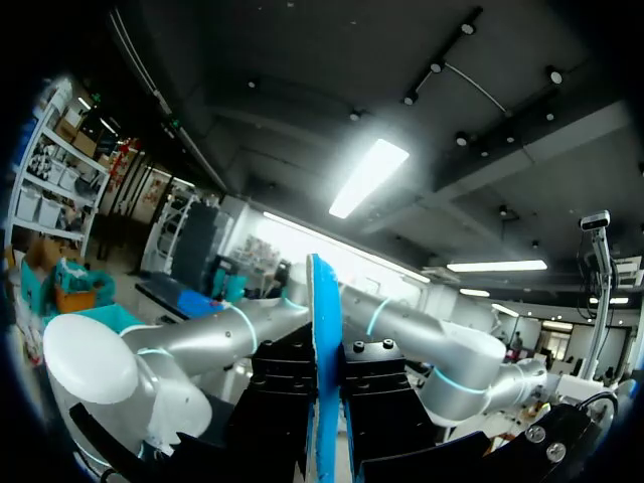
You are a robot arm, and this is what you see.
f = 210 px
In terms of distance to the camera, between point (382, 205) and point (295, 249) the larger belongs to point (295, 249).
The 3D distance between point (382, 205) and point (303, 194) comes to 1.7 metres.
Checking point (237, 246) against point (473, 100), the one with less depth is point (473, 100).
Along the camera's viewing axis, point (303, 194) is 4.3 metres out.
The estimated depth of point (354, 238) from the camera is 4.7 metres.
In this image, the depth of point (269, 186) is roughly 4.5 metres.
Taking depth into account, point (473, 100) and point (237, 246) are 5.1 metres apart.
